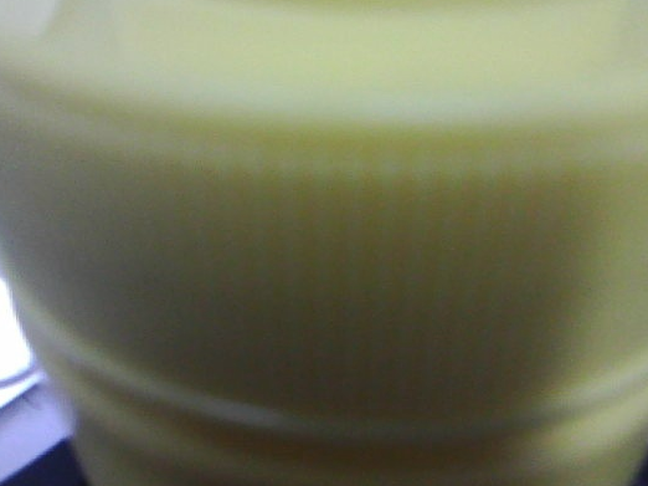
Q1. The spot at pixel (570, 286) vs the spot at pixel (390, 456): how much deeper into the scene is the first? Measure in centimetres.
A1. 4.7cm.

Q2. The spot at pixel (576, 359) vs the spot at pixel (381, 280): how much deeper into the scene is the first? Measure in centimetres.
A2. 2.7cm.

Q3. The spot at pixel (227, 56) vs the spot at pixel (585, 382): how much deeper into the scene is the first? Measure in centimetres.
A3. 3.5cm.

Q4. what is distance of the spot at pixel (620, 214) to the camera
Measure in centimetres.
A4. 15.5cm.

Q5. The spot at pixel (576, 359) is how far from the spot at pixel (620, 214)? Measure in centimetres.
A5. 4.4cm.

